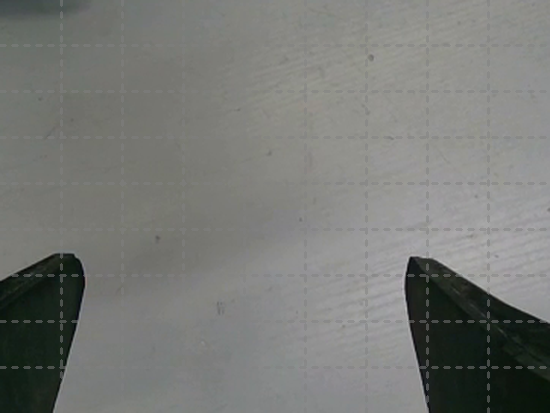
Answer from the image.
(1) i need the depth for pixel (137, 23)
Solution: 11.0 in
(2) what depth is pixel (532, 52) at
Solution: 10.9 in
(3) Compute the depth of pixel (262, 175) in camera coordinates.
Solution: 11.2 in
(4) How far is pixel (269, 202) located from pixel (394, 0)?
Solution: 4.3 in
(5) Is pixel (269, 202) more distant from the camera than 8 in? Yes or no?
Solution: Yes
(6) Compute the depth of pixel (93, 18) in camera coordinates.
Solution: 11.0 in
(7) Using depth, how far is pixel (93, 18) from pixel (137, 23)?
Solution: 0.8 in
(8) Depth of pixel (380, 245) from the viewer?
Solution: 11.3 in
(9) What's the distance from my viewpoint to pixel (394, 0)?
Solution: 10.9 in
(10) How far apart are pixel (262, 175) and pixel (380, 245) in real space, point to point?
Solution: 2.6 in
